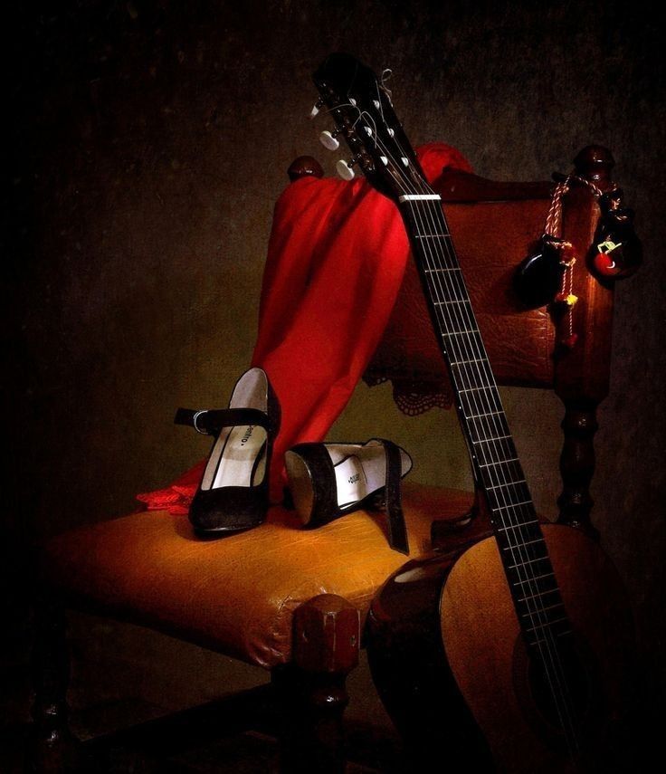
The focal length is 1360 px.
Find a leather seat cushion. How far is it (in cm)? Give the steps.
Pixel: (236, 570)
Opposite edges: (48, 578), (468, 509)
Size in pixels = √((468 − 48)² + (578 − 509)²) = 426 px
True size ≈ 38.5 cm
Depth = focal length × true size ÷ size in pixels = 1360 × 38.5 ÷ 426 = 122.9 cm
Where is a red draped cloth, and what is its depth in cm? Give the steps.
Pixel: (323, 303)
Opposite edges: (185, 510), (423, 146)
Size in pixels = √((423 − 185)² + (510 − 146)²) = 435 px
True size ≈ 47.1 cm
Depth = focal length × true size ÷ size in pixels = 1360 × 47.1 ÷ 435 = 147.3 cm
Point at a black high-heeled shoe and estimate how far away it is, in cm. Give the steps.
Pixel: (235, 456)
Opposite edges: (221, 532), (255, 367)
Size in pixels = √((255 − 221)² + (532 − 367)²) = 168 px
True size ≈ 16.8 cm
Depth = focal length × true size ÷ size in pixels = 1360 × 16.8 ÷ 168 = 136.0 cm
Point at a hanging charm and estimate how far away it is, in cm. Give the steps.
Pixel: (554, 263)
Opposite edges: (561, 343), (563, 176)
Size in pixels = √((563 − 561)² + (343 − 176)²) = 167 px
True size ≈ 16.2 cm
Depth = focal length × true size ÷ size in pixels = 1360 × 16.2 ÷ 167 = 131.9 cm
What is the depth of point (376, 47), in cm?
181.0
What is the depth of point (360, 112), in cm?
128.8
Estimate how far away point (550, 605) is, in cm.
118.4
